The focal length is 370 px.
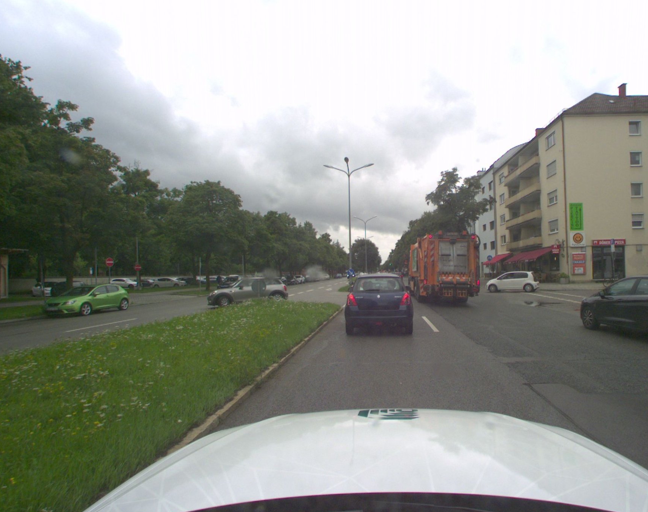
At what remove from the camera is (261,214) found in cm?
4854

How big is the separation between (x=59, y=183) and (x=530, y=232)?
40.5 meters

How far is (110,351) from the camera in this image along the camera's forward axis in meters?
6.98

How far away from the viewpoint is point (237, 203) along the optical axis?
1550 inches

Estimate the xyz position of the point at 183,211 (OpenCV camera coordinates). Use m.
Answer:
(-13.02, -4.15, 38.06)

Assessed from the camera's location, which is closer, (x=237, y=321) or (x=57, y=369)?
(x=57, y=369)

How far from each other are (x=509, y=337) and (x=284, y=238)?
163 feet

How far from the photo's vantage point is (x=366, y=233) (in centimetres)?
6016

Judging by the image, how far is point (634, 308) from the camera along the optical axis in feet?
22.5

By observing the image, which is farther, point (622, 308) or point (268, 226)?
point (268, 226)

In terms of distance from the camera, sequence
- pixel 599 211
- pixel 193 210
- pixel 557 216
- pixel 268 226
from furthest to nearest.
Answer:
1. pixel 268 226
2. pixel 193 210
3. pixel 557 216
4. pixel 599 211

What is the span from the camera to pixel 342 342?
26.6ft

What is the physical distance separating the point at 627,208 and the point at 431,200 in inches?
691

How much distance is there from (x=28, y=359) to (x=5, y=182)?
515 inches

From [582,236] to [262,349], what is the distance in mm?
32670

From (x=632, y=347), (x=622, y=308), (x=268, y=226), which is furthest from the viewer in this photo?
(x=268, y=226)

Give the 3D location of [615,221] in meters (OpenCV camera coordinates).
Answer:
(25.44, -3.03, 28.40)

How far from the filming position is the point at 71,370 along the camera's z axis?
5448mm

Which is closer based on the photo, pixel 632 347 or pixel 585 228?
pixel 632 347

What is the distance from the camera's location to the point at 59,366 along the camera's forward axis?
237 inches

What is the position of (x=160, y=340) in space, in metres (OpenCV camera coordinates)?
(-3.15, 1.66, 7.84)

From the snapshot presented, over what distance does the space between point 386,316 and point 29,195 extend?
78.3 ft

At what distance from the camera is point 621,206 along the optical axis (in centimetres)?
2843
